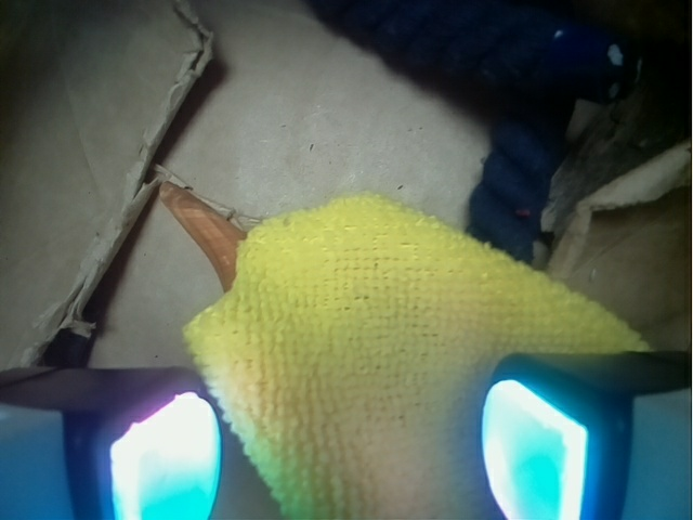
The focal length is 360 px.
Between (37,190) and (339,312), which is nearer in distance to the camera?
(339,312)

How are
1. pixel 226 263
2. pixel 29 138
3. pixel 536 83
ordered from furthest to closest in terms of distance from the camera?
1. pixel 29 138
2. pixel 226 263
3. pixel 536 83

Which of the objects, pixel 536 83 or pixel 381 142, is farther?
pixel 381 142

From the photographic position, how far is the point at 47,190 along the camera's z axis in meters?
0.117

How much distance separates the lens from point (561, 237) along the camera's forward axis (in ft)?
0.250

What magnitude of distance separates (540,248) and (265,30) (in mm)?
107

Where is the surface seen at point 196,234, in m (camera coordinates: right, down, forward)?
(-0.038, -0.009, 0.102)

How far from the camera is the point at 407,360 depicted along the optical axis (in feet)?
0.256

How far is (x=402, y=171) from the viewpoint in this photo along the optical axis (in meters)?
0.104

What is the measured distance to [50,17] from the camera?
0.126 m

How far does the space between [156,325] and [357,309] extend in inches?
2.65

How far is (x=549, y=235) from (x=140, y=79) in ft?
0.433

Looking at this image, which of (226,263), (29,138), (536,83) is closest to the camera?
(536,83)

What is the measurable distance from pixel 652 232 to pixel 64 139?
181 millimetres

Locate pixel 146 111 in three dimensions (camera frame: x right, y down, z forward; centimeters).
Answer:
(-6.0, -5.0, 11.3)

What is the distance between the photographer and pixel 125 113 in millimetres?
115

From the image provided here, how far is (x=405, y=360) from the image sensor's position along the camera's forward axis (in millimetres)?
78

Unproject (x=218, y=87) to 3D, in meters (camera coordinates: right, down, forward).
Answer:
(-0.036, -0.058, 0.114)

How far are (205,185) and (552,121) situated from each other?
9.9 centimetres

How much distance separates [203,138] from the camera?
0.371 feet

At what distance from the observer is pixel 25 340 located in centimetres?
11.1

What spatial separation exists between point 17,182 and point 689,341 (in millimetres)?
218

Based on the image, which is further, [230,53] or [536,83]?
[230,53]
